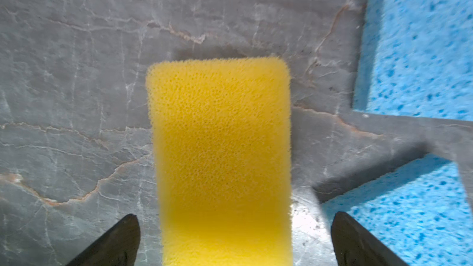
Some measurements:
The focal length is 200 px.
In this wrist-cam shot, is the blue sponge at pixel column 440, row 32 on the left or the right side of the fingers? right
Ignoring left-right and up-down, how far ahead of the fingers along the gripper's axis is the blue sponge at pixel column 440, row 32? roughly 2 in
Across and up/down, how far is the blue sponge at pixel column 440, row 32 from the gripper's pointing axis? 4 in to the right / 3 in up
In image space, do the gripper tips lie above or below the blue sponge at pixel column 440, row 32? below
